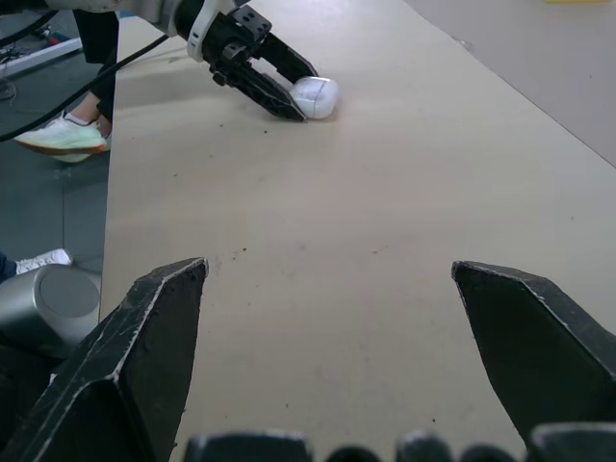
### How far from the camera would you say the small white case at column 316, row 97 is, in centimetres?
The distance from the camera to the small white case at column 316, row 97 is 32.6 centimetres.

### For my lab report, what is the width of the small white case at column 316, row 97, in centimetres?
Edge to edge, the small white case at column 316, row 97 spans 4.1 centimetres.

